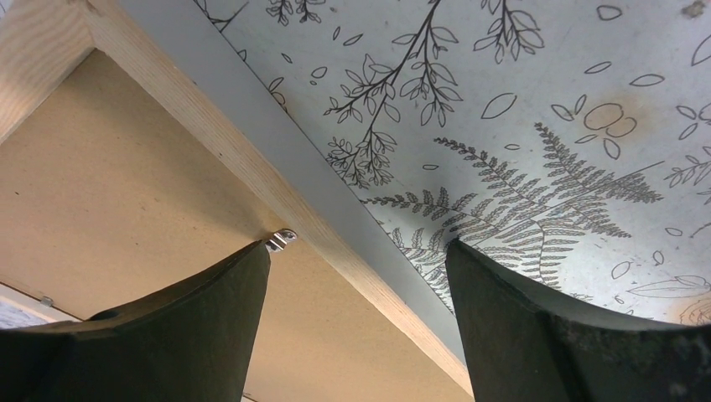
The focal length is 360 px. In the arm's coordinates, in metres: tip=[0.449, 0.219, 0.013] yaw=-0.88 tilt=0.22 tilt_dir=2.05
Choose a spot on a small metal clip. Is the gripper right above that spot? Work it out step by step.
Small metal clip: at (282, 238)
Where the gripper would land: (357, 249)
Gap right in the image ≈ -0.033 m
Gap up in the image ≈ 0.000 m
Image right, in the arm's axes = (cos(yaw), sin(yaw)) = (cos(-0.88), sin(-0.88)) = (0.637, -0.771)
Image up, in the arm's axes = (-sin(yaw), cos(yaw)) = (0.771, 0.637)
Move = gap right × image right + gap up × image up = -0.033 × (0.637, -0.771) + 0.000 × (0.771, 0.637) = (-0.021, 0.025) m
Goal = tip + move = (0.449, 0.219) + (-0.021, 0.025) = (0.428, 0.244) m
Length of the move = √((-0.021)² + 0.025²) = 0.033 m
Lined up (within 0.02 m)? 0.033 ≥ 0.02, so no
